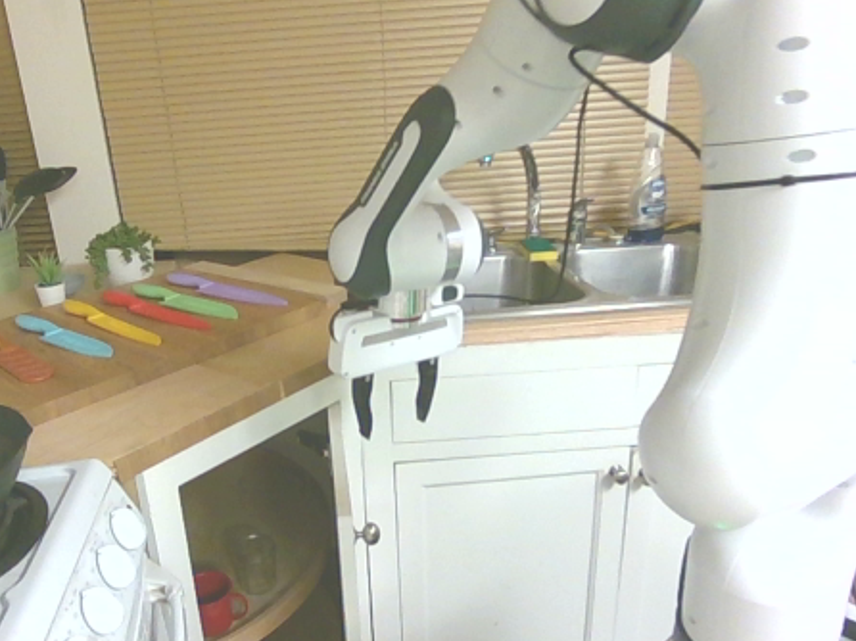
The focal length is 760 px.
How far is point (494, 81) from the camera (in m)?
0.647
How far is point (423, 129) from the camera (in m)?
0.688
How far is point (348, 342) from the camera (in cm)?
93.7
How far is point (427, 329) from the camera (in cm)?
100.2
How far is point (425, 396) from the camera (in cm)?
104.8
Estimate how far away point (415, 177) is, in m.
0.712
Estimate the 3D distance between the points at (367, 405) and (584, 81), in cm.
48.6
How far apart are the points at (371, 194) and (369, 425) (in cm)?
35.2
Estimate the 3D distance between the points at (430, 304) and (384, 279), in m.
0.168
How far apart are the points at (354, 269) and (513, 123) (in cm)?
22.2
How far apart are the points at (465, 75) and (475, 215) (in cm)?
20.3
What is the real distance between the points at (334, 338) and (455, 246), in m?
0.202
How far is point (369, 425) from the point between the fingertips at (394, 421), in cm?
5.3
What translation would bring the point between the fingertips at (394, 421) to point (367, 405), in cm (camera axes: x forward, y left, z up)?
-5.1, 4.0, 2.4
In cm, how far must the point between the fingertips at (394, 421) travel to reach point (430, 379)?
7.7
